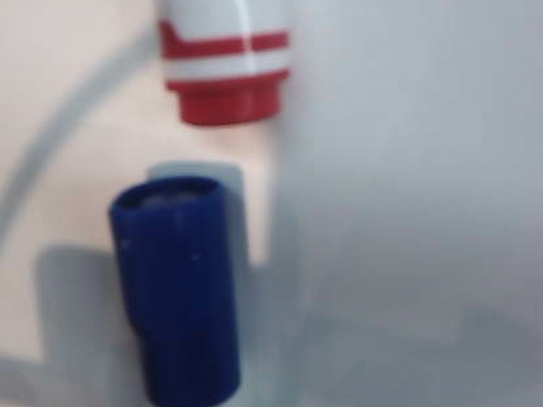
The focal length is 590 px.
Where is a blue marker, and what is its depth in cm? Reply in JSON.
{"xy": [166, 223], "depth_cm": 7.5}
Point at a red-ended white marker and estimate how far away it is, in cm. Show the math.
Location: (223, 13)
Edge pixels: (160, 26), (287, 17)
Apparent size = √((287 − 160)² + (26 − 17)²) = 127 px
True size ≈ 1.4 cm
Depth = focal length × true size ÷ apparent size = 590 × 1.4 ÷ 127 = 6.5 cm
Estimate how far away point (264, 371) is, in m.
0.093
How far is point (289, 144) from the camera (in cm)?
7.9
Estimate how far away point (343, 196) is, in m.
0.080
